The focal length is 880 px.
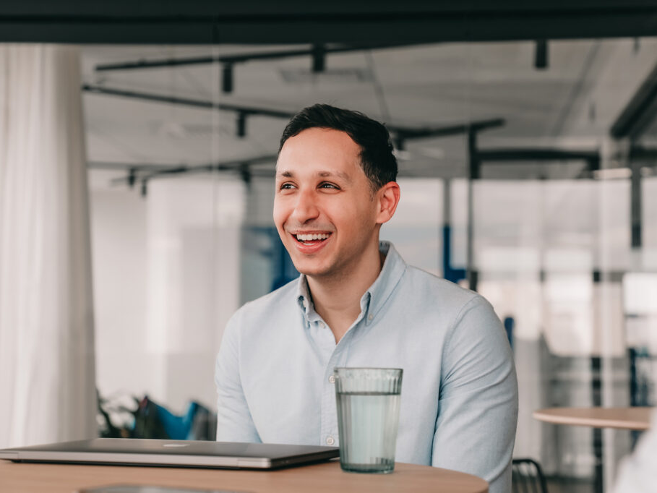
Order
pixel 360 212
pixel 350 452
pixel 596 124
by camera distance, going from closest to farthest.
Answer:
pixel 350 452, pixel 360 212, pixel 596 124

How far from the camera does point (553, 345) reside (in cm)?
423

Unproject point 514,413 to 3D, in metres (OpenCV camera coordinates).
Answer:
(0.35, 0.32, 1.68)

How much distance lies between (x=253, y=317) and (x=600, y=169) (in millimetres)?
2768

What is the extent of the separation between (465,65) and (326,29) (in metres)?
0.72

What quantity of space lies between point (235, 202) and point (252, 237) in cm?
19

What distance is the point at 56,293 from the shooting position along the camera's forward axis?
4.47 meters

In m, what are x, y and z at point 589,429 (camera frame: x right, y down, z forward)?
(1.25, 0.88, 4.23)

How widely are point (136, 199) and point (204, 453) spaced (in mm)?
3344

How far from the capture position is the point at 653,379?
4.23 meters

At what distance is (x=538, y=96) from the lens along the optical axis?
167 inches

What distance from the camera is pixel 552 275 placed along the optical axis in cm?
423

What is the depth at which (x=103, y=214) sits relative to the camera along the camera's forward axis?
4442mm

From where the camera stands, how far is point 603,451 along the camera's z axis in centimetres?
423

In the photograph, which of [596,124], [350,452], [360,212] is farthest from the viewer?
[596,124]

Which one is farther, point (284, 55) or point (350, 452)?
point (284, 55)

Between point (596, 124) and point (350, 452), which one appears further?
point (596, 124)

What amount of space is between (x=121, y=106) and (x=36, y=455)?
339cm

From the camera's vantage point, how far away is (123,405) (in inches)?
173

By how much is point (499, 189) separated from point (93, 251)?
80.2 inches

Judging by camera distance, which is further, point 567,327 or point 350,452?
point 567,327

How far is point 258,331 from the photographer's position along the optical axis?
6.18 ft

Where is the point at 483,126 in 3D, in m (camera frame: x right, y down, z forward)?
(0.75, -0.58, 4.27)
